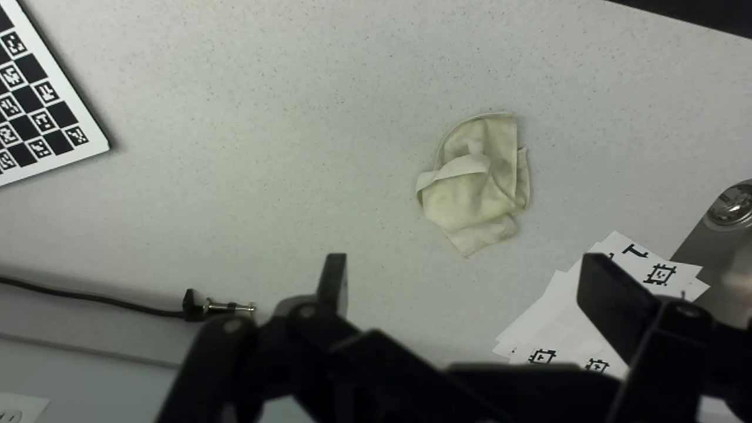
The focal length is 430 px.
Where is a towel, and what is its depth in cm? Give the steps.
Pixel: (473, 190)
Edge pixels: (422, 207), (526, 161)
Size in pixels = √((526 − 422)² + (207 − 161)²) = 114 px
True size ≈ 15.1 cm
Depth = focal length × true size / size in pixels = 430 × 15.1 / 114 = 57.0 cm
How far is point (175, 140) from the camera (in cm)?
59.0
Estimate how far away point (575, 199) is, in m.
0.610
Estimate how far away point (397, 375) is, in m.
0.085
